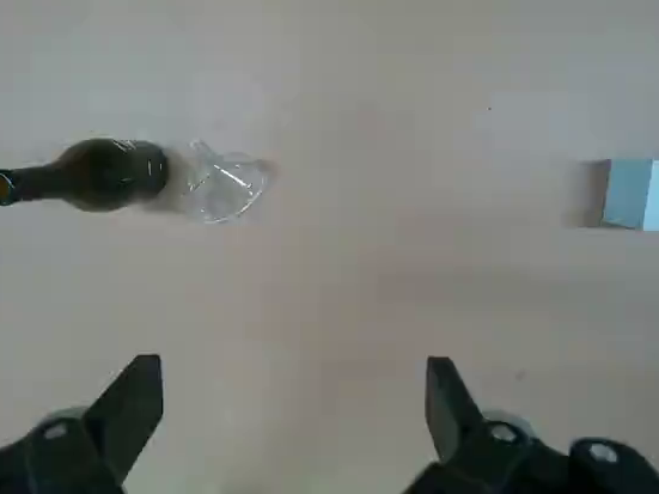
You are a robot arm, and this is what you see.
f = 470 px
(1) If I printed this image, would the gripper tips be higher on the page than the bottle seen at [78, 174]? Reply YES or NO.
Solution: NO
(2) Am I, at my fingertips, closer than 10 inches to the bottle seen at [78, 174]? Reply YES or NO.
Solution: NO
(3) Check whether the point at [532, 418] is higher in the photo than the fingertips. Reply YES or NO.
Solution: NO
